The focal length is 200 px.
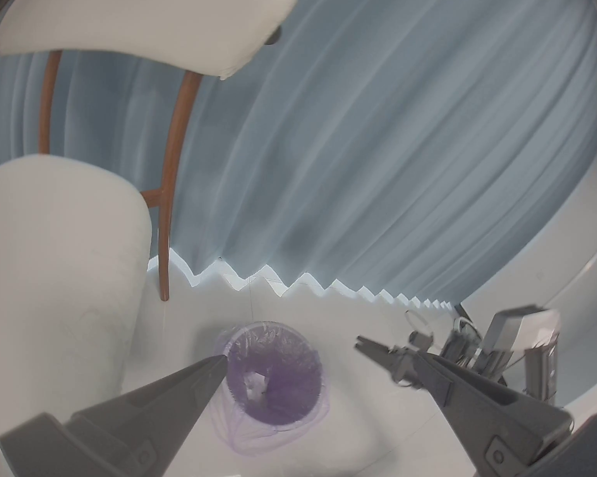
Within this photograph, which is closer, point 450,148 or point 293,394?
point 293,394

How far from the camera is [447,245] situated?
0.957 meters

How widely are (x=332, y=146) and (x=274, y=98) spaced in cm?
21.1

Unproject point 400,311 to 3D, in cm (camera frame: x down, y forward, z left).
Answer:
(48.1, 118.8, -68.1)

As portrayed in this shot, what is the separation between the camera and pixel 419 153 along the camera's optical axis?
602mm

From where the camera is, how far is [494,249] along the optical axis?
3.609ft

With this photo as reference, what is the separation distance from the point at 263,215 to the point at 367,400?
2.674ft

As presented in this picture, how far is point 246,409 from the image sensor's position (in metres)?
0.296

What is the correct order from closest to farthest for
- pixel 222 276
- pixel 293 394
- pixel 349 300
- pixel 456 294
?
pixel 293 394 → pixel 222 276 → pixel 349 300 → pixel 456 294

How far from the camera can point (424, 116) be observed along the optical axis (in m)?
0.473

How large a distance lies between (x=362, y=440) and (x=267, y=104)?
107.1 cm

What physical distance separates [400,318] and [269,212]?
1061 millimetres

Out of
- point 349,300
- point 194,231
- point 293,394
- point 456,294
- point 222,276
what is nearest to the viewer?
point 293,394

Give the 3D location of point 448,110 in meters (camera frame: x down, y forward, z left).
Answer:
(-0.438, 0.499, -0.478)

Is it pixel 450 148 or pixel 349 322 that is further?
pixel 349 322

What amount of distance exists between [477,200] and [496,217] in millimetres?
299

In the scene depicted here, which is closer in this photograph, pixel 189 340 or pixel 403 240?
pixel 189 340

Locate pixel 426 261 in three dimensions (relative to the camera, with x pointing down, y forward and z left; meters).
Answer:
(0.121, 1.026, -0.743)

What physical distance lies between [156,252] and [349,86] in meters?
0.774

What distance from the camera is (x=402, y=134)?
0.520 metres

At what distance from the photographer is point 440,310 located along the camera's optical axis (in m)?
1.515

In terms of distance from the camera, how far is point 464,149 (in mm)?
584

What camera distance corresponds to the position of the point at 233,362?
36.7 centimetres
